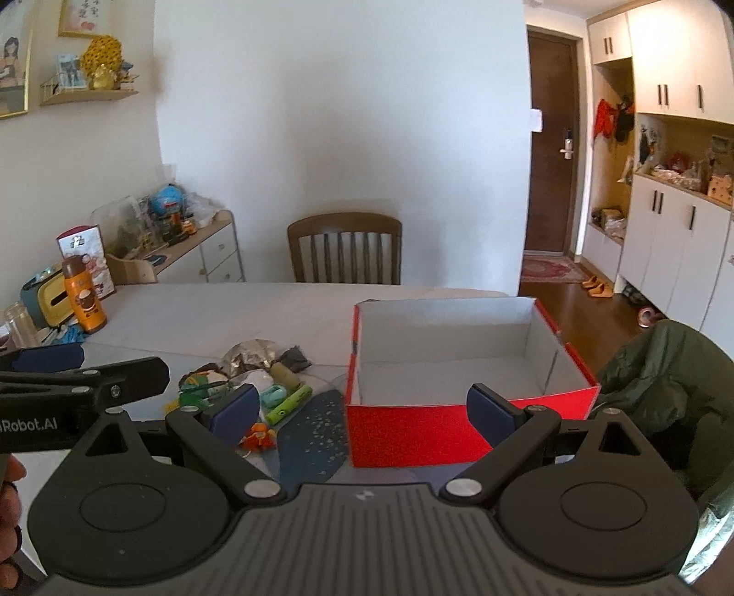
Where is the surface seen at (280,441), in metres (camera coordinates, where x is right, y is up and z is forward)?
(-0.107, -0.175, 0.410)

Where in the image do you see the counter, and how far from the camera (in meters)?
(207, 317), 0.706 meters

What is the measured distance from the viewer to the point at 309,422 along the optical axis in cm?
43.8

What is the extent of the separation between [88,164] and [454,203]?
1.455 m

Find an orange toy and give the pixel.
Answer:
[258,436]

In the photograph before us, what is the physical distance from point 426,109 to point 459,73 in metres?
0.210

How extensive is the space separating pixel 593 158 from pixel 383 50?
7.457ft

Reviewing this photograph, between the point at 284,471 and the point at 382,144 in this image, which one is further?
the point at 382,144

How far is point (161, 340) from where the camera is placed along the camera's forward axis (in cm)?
62.9

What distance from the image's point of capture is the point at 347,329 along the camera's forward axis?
639mm

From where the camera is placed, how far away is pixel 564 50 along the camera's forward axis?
198.6cm

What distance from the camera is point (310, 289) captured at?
0.795 m

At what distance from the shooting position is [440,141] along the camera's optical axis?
121.6cm

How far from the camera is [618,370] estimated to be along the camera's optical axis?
0.658 m

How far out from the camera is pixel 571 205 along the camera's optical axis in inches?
105.11

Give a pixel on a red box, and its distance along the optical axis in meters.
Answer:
(413, 431), 0.331 meters

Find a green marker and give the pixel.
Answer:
(290, 405)

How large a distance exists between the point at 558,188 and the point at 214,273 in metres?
2.878

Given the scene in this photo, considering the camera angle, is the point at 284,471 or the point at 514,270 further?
the point at 514,270

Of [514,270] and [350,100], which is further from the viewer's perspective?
[514,270]

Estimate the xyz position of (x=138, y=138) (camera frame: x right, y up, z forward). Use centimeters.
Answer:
(-97.4, 72.5, 112.2)
